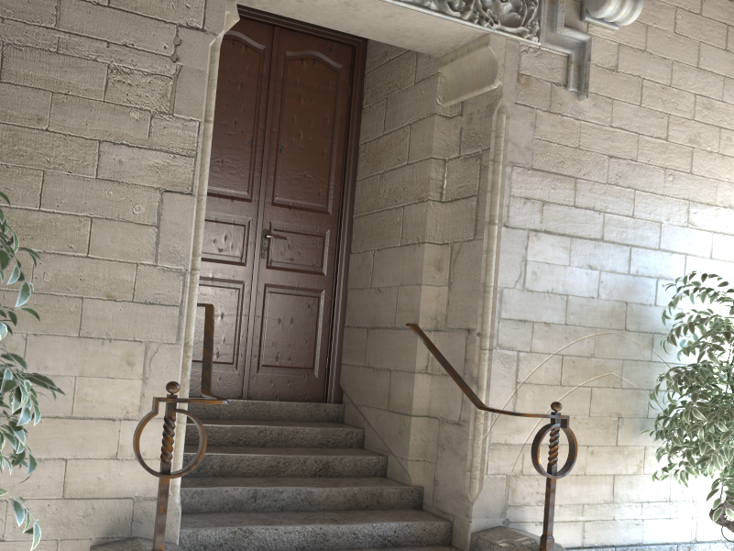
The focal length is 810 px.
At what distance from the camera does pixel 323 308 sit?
4.47 m

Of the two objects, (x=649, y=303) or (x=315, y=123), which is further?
(x=315, y=123)

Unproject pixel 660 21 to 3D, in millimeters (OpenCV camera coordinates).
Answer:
(1425, -1235, 4068)

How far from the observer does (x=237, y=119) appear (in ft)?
14.0

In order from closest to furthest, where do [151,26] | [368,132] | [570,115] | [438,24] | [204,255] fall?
[151,26] → [438,24] → [570,115] → [204,255] → [368,132]

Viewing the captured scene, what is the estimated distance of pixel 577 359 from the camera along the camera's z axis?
148 inches

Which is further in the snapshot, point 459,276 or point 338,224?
point 338,224

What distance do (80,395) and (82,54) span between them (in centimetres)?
116

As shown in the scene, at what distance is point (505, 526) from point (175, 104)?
7.30 ft

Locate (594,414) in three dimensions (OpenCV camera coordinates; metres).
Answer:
(1.05, 0.64, 3.79)

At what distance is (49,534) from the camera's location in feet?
8.68

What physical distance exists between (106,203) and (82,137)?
236 millimetres

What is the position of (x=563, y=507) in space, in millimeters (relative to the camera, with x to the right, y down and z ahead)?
(885, 1049, 3689)

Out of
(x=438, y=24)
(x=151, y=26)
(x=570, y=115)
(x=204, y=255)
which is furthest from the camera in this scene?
(x=204, y=255)

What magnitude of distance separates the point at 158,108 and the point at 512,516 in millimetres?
2253

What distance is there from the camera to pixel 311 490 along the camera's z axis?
351cm

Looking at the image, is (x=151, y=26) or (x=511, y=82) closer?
(x=151, y=26)

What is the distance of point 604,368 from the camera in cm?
383

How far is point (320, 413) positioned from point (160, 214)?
6.05ft

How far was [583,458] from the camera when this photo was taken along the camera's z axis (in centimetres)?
375

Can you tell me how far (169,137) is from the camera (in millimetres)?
2888

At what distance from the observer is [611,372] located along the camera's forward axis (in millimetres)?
3851

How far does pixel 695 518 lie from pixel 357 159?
8.38 feet
